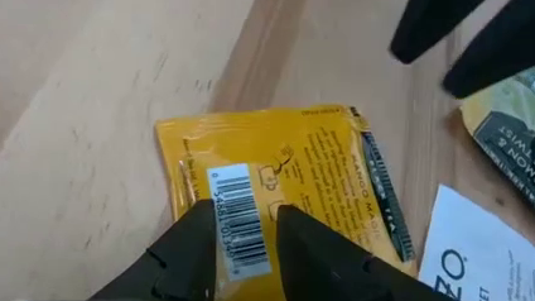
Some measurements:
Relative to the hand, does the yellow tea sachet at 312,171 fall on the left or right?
right
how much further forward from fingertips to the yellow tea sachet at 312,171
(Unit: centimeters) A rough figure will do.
2
